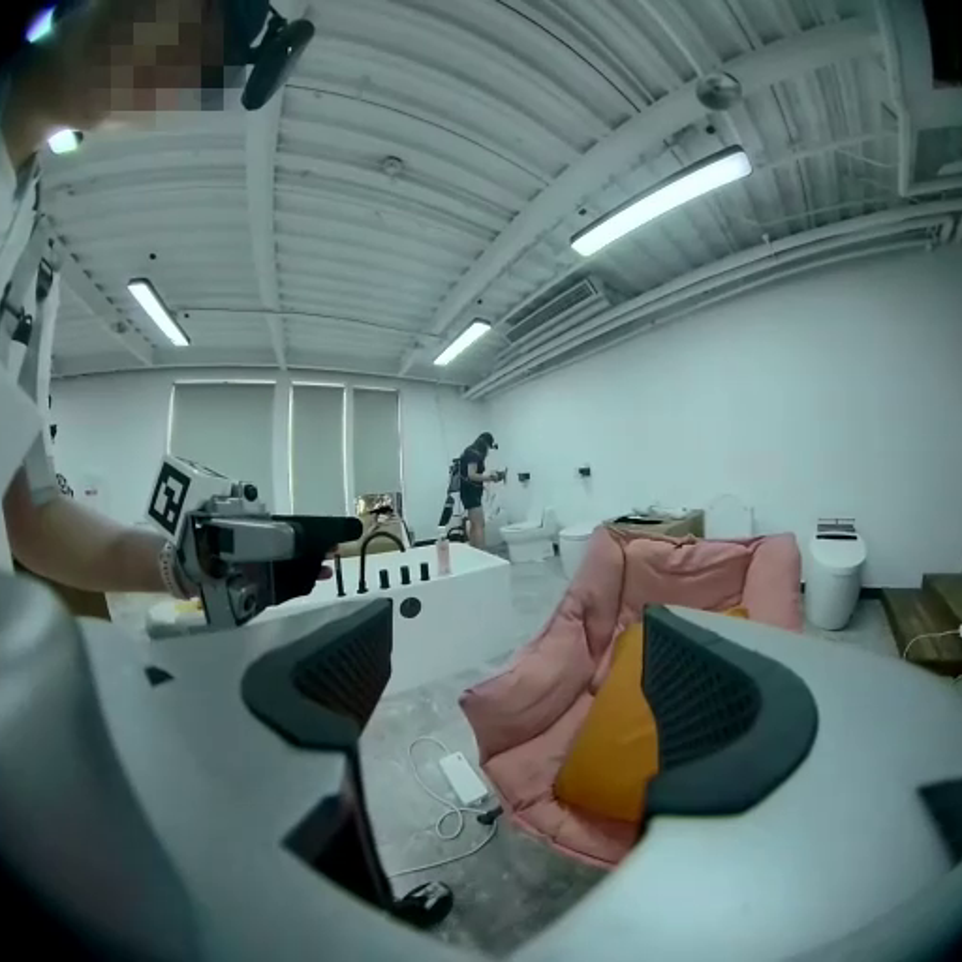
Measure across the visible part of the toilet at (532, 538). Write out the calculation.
Real size: about 64.3 cm
Edge pixels: (507, 548), (555, 531)
Apparent size = sqrt((555 - 507)^2 + (548 - 531)^2) = 51 px
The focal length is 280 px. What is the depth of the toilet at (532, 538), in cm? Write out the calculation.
Depth = focal length * real size / apparent size = 280 * 64.3 / 51 = 353.0 cm
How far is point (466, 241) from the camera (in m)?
1.865
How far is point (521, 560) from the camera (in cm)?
328.8
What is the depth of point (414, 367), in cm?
409.9
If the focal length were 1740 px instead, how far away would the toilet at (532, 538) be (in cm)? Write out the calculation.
Depth = focal length * real size / apparent size = 1740 * 64.3 / 51 = 2193.8 cm
